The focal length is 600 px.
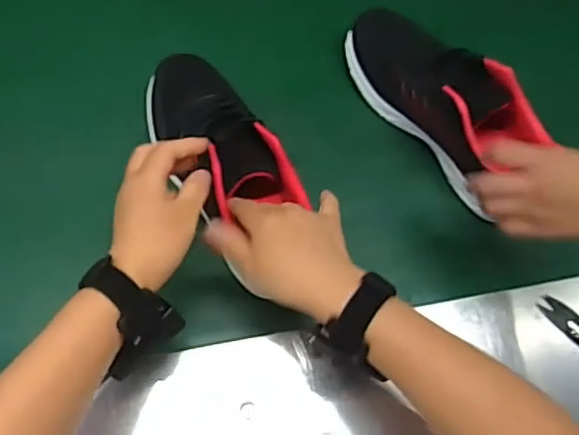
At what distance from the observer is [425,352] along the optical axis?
16.28 inches

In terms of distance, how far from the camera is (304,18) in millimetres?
829

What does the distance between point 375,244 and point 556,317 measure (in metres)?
0.18

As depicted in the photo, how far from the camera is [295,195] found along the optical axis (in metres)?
0.55

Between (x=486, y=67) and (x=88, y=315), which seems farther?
(x=486, y=67)

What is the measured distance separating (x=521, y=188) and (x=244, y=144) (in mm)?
237

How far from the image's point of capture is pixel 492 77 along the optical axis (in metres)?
0.60

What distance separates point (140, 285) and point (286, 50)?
1.708ft

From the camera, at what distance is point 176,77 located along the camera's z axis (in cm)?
59.5

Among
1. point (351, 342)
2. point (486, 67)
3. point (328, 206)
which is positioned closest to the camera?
point (351, 342)

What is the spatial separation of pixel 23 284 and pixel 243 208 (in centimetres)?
24.3

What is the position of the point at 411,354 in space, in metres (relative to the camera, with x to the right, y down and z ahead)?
(0.083, 0.096, 0.415)

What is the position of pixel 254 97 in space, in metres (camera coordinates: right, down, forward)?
(-0.051, -0.163, 0.846)

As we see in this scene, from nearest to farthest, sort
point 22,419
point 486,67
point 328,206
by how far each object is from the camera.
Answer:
1. point 22,419
2. point 328,206
3. point 486,67

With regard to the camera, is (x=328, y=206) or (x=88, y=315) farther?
(x=328, y=206)

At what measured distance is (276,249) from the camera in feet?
1.51

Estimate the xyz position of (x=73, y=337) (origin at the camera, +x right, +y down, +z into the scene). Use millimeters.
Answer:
(-142, 79, 381)

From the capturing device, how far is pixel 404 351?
0.41 metres

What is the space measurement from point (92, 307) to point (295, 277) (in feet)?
0.48

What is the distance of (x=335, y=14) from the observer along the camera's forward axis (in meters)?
0.81

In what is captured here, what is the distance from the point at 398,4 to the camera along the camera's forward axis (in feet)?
2.54

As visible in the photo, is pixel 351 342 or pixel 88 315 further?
pixel 351 342

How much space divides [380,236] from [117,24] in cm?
49.9
